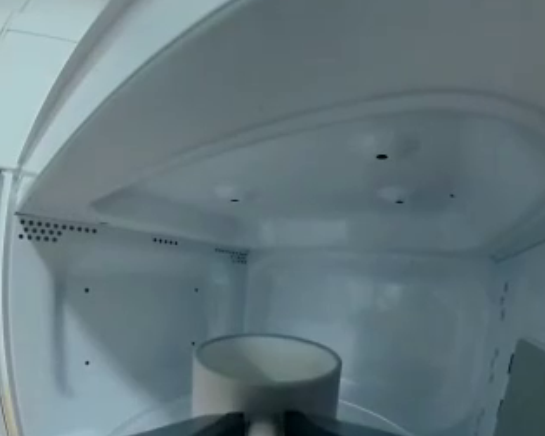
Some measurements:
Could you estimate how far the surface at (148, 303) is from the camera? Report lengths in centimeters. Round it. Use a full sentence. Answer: The camera is separated from the surface at (148, 303) by 23cm.
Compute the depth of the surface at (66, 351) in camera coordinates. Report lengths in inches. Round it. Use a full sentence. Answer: The surface at (66, 351) sits 6in from the camera.
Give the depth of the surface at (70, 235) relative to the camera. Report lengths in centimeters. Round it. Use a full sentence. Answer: From where the picture was taken, the surface at (70, 235) is about 17cm away.
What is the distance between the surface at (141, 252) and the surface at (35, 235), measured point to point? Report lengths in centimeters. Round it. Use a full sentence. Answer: The surface at (141, 252) and the surface at (35, 235) are 10cm apart.
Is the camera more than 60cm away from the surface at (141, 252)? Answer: No.
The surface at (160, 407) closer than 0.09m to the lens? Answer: No.
